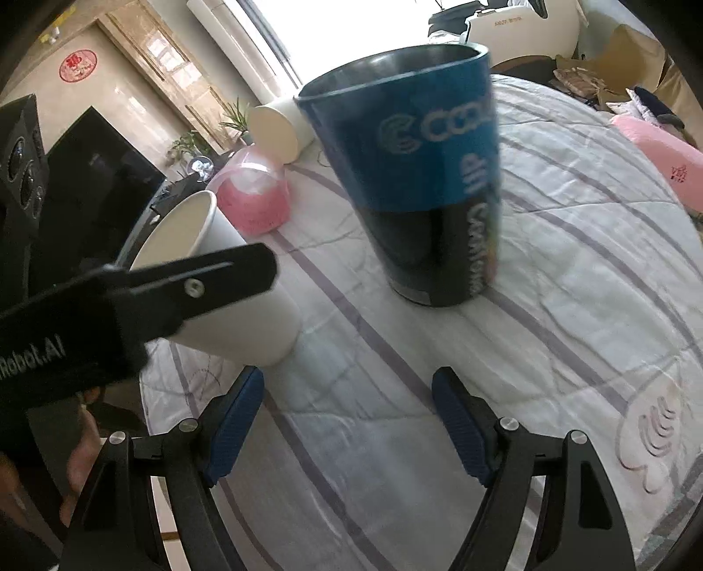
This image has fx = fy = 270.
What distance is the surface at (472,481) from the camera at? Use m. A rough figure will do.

I'd say 0.09 m.

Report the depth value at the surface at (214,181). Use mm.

It's about 168 mm away.

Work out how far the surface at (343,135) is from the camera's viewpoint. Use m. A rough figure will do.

The depth is 0.06 m.

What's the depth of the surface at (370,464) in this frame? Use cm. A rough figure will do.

I'd estimate 11 cm.

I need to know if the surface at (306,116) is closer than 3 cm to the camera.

no

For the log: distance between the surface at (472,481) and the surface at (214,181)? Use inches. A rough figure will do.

roughly 9 in

